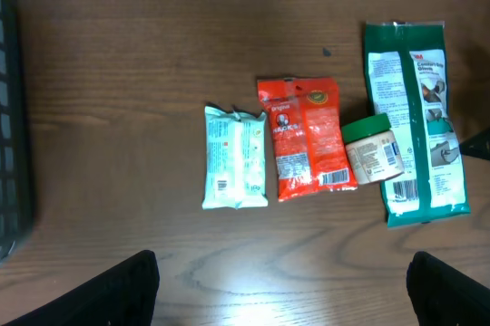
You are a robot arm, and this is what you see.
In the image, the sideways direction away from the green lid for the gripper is left.
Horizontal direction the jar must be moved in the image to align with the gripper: left.
